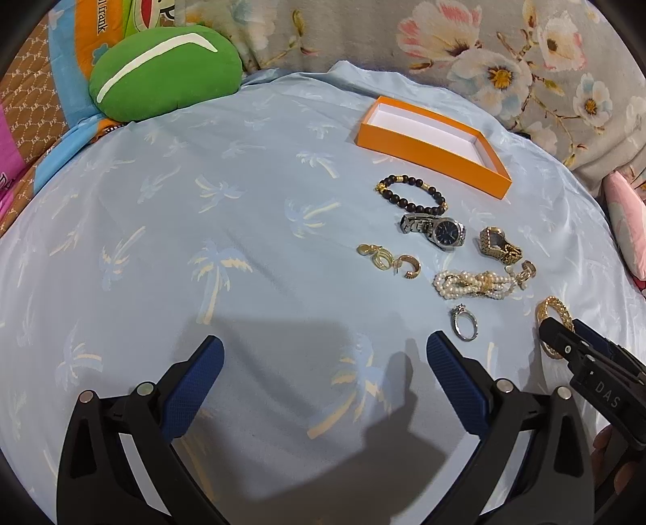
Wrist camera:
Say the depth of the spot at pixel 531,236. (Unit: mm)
Around 218 mm.
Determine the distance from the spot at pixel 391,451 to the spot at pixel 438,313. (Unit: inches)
Roughly 3.4 in.
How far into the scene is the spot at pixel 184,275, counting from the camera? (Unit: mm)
It's about 136 mm away.
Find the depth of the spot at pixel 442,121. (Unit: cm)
Depth: 36.7 cm.
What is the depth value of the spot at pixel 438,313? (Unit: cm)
I'd estimate 14.1 cm.
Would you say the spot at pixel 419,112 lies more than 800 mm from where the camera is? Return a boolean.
False
